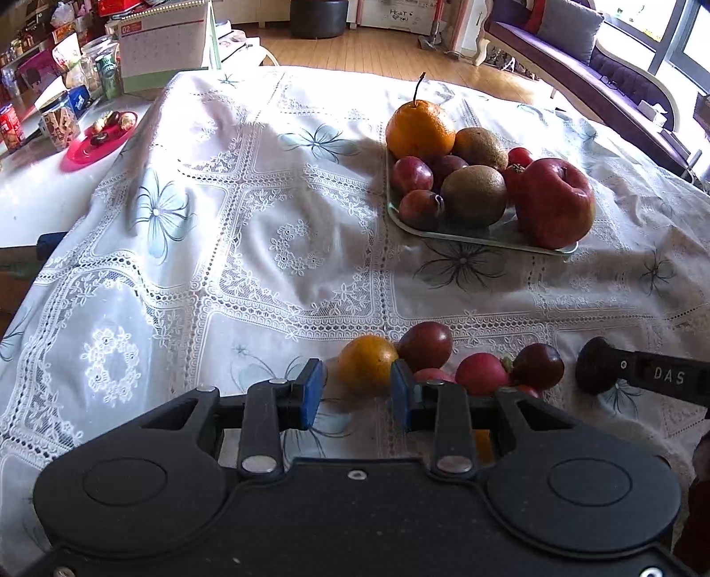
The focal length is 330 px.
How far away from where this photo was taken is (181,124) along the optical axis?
0.879 feet

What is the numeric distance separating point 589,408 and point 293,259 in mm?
266

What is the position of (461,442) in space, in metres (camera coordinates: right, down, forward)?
(0.023, 0.035, 0.068)

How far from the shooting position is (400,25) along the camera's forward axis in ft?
6.483

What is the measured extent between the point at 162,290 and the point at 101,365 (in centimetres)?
8.1

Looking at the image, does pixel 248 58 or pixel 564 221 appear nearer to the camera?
pixel 564 221

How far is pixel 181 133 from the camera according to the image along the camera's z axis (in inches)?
10.39

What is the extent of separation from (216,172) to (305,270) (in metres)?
0.135

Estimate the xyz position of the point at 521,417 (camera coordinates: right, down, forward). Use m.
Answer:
(0.043, 0.034, 0.076)

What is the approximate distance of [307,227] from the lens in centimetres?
25.9

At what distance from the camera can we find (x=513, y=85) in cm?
172.3

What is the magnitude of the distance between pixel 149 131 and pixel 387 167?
0.242m

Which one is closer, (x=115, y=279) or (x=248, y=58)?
(x=115, y=279)

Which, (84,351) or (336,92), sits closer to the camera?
(84,351)

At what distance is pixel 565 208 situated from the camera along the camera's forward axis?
221 millimetres

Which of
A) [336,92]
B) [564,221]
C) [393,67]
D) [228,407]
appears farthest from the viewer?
[393,67]

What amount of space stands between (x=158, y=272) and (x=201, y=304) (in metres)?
0.053

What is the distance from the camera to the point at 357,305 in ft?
0.805

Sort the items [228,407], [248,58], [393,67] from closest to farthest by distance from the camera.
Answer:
1. [228,407]
2. [248,58]
3. [393,67]

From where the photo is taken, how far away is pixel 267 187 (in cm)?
27.2

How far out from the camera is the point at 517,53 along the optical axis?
1332 millimetres

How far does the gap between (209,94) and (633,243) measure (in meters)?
0.514

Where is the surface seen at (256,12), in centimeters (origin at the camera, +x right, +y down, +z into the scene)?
(-77.3, -209.1, 175.7)
